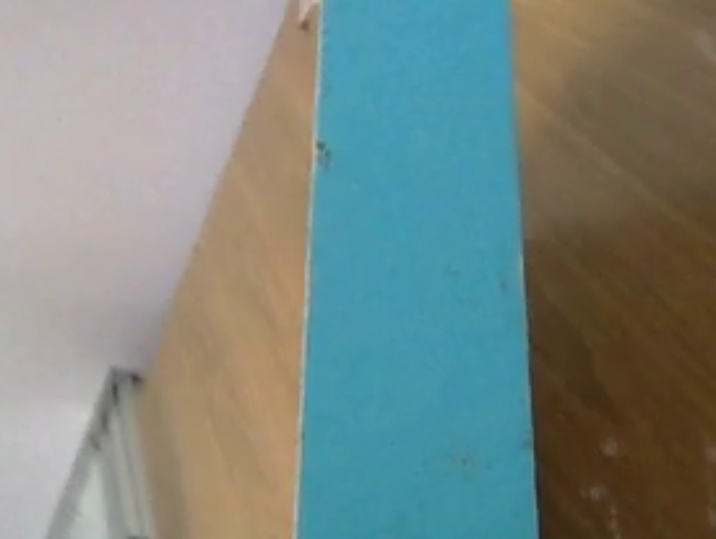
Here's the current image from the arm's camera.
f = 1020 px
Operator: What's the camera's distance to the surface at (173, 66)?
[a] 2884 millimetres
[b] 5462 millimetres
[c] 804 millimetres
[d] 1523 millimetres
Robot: c
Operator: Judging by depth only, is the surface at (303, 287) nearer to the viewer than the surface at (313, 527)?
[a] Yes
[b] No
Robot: b
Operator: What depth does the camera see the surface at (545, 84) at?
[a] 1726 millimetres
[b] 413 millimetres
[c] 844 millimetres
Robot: b
